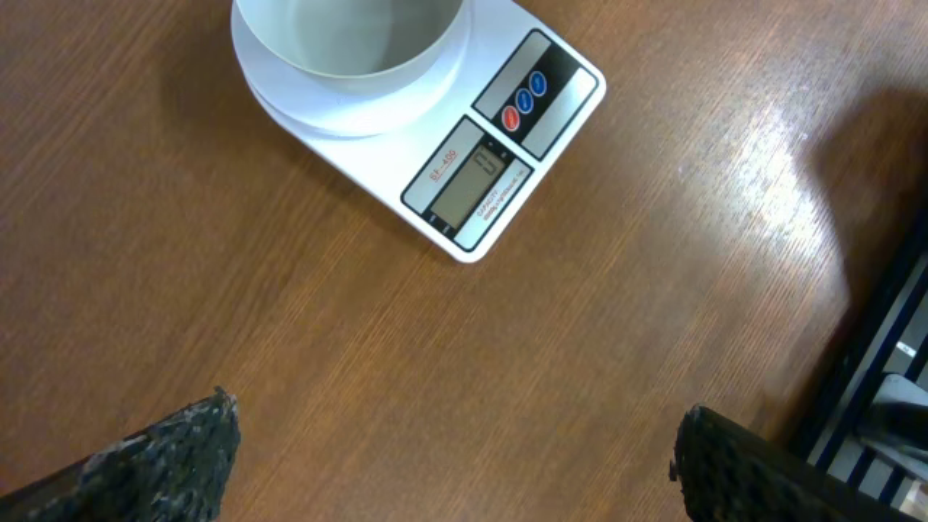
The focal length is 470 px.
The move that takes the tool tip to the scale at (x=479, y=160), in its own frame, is 0.9 cm right, 0.0 cm up and 21.9 cm forward.
